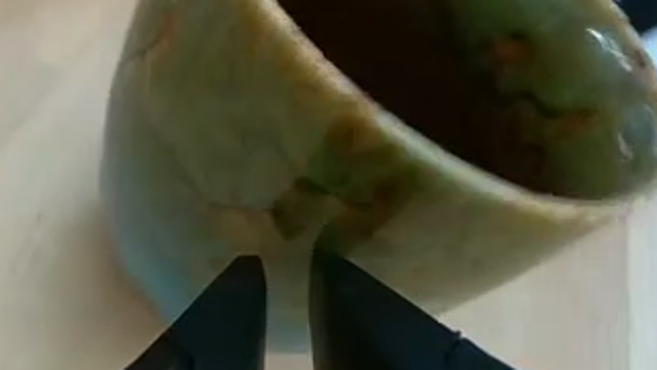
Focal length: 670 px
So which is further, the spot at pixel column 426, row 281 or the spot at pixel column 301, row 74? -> spot at pixel column 426, row 281
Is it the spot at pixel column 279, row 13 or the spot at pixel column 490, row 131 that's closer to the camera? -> spot at pixel column 279, row 13
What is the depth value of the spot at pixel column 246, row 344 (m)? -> 0.075
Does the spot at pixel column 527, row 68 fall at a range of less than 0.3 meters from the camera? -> Yep
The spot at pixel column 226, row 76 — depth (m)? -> 0.099
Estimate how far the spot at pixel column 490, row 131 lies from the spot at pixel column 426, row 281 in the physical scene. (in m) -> 0.066
